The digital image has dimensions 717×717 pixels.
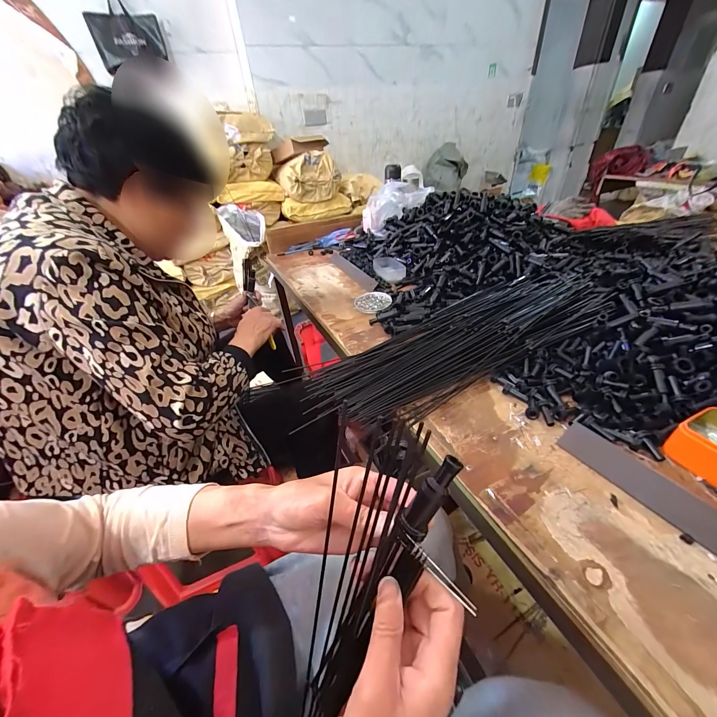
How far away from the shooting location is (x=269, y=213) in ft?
6.91

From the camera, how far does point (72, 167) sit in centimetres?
47.6

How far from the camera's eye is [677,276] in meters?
0.55

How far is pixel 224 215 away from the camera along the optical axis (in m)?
1.94

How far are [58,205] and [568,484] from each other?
0.81 m

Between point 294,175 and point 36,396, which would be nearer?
point 36,396

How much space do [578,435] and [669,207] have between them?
77.59 inches

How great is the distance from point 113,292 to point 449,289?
2.109 feet

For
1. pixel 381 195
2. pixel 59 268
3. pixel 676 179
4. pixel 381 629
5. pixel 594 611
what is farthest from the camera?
pixel 676 179

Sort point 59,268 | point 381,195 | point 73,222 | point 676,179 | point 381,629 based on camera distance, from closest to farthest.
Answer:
point 381,629 → point 59,268 → point 73,222 → point 381,195 → point 676,179

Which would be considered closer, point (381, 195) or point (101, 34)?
point (381, 195)

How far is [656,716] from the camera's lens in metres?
0.23

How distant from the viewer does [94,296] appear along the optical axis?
0.42 metres

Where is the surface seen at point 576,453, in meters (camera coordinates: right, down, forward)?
(0.280, 0.121, 0.393)

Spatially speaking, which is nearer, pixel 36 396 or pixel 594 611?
pixel 594 611

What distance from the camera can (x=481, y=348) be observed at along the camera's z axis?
0.52 m

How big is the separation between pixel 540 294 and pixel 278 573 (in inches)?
25.77

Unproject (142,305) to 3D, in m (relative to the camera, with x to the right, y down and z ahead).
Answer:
(-0.327, -0.079, 0.462)

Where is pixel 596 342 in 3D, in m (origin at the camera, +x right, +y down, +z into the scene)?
(0.400, -0.027, 0.514)

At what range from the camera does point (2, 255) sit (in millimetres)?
408

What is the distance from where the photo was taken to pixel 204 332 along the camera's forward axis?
24.97 inches

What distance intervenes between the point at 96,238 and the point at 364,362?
1.494 feet

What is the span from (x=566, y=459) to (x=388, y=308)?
0.44 meters
